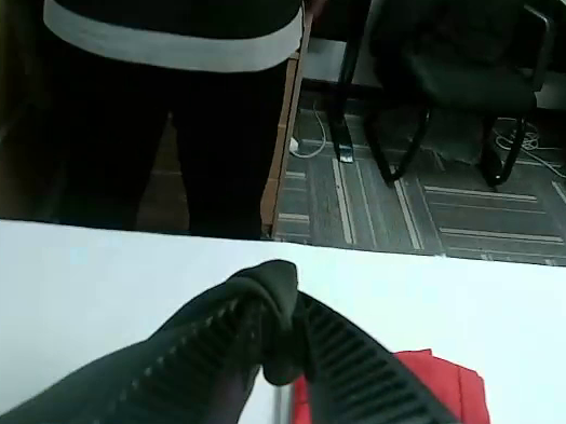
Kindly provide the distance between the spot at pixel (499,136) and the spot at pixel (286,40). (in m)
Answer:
1.820
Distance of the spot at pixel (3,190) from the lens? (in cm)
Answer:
145.3
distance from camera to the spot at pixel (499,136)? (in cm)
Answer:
226.5
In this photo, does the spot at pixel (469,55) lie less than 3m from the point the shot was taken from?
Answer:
yes
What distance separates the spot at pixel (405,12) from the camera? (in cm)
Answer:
203.0
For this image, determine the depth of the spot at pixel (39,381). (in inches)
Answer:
16.6
